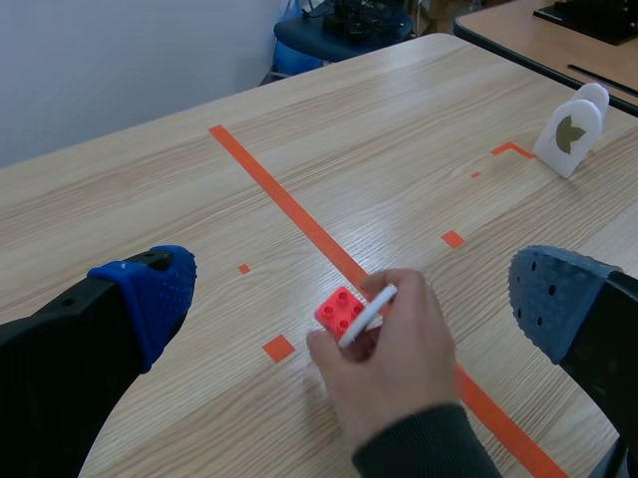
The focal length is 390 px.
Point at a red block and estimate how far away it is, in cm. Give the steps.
Position in the image: (337, 313)
Endpoints: (325, 327), (354, 296)
Span in the image = √((354 − 325)² + (327 − 296)²) = 42 px
True span ≈ 3.2 cm
Distance from the camera = focal length × true span / span in the image = 390 × 3.2 / 42 = 29.7 cm
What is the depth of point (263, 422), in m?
0.286
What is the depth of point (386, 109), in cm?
57.5
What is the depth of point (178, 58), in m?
1.195
